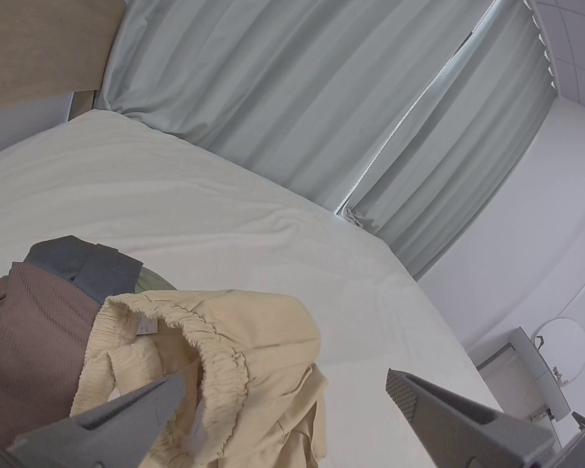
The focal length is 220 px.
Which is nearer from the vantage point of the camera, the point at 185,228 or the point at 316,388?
the point at 316,388

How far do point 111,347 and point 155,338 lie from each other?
0.045 metres

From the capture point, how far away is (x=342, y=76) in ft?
3.077

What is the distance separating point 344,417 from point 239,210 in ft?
1.830

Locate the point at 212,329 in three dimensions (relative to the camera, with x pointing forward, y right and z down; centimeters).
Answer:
(13.3, -5.5, 6.4)

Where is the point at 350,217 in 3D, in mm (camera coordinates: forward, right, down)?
(1468, 392, -114)

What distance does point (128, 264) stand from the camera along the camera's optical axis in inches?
9.12

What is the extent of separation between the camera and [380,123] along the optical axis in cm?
112.9

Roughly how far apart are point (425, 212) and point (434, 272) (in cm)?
74.7

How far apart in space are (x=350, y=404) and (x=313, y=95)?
1.167m

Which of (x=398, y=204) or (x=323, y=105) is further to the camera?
(x=398, y=204)

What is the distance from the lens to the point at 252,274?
1.386 ft

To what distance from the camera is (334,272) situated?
658 millimetres

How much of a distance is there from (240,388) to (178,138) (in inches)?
42.03

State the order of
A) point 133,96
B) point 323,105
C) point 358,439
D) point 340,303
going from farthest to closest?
point 323,105 > point 133,96 > point 340,303 > point 358,439

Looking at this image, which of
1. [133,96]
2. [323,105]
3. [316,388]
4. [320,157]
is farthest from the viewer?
[320,157]

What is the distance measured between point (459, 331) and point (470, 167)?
1.473m

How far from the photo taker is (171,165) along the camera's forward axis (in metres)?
0.613

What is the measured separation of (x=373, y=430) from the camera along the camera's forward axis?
261mm

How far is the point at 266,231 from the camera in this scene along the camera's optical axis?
23.99 inches

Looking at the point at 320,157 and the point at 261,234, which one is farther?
the point at 320,157

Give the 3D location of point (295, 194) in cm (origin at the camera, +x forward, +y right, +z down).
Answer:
(120.4, 1.4, -21.7)

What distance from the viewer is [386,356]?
448mm
